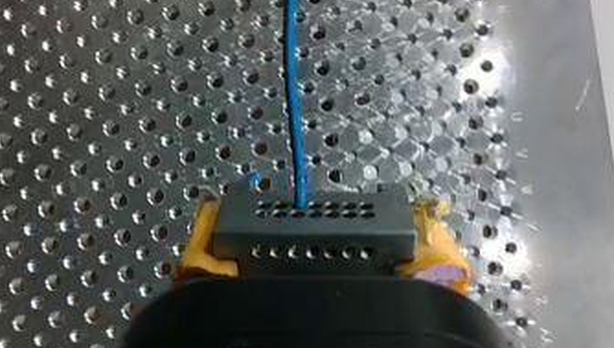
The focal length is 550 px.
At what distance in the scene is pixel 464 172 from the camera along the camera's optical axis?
31.5cm

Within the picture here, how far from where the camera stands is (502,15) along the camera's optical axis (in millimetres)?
322

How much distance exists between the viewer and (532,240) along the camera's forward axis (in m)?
0.312

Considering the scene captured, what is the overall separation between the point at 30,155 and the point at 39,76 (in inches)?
1.82

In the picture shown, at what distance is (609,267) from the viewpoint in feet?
1.016

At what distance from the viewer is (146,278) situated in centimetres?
31.5

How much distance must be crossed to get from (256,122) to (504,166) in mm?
144

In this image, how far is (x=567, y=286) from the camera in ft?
1.015

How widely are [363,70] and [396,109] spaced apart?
0.029m

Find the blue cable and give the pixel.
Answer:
(293, 80)

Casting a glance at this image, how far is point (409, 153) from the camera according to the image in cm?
31.6

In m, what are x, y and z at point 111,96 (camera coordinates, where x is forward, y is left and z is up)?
(0.329, 0.114, 0.045)

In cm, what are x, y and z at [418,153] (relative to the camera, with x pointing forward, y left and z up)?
(31.6, -6.4, 1.2)

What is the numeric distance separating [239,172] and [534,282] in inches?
7.03

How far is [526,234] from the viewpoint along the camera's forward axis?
12.29 inches

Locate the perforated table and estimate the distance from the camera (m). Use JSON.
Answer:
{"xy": [63, 98], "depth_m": 0.326}

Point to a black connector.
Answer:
(317, 218)
